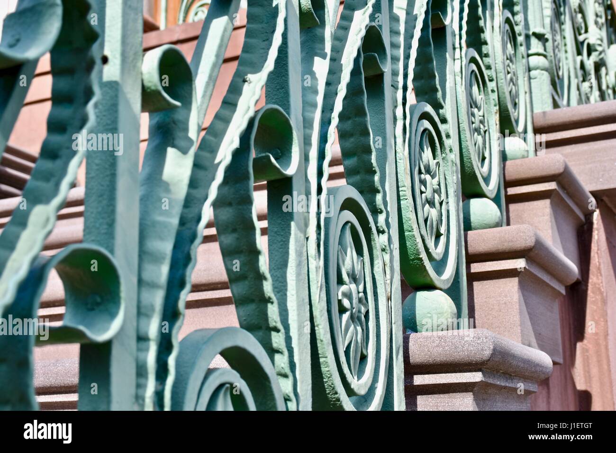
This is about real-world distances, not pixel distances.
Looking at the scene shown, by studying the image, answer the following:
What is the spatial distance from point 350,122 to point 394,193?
0.19 metres

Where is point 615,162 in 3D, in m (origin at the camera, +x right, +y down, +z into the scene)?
(1.13, -0.23, 2.87)

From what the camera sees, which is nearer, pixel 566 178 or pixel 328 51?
pixel 328 51

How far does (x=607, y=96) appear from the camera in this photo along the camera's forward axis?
193 inches

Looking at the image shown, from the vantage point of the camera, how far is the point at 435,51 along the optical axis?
2.11 metres

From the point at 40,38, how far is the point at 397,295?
952mm

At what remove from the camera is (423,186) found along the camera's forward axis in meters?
1.80

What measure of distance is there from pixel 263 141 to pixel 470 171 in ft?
3.90

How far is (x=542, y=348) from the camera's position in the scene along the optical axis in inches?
89.0

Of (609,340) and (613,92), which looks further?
(613,92)

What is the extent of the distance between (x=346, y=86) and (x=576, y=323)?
1.89 m

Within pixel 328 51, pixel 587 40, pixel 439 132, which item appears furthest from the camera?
pixel 587 40

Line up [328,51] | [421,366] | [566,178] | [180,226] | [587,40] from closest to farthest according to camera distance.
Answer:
1. [180,226]
2. [328,51]
3. [421,366]
4. [566,178]
5. [587,40]

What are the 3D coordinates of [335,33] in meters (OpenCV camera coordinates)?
(0.05, -0.36, 1.44)

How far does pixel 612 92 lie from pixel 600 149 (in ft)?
8.00

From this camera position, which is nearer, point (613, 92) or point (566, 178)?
point (566, 178)

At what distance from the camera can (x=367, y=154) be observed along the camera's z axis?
1.49 metres

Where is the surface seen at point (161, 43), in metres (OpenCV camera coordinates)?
(-0.94, -1.18, 5.00)

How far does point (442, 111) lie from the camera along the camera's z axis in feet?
6.62

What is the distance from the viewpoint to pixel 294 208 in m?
1.18

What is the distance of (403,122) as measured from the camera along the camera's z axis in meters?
1.71

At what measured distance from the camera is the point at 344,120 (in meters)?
1.50

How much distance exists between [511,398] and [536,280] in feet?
1.75
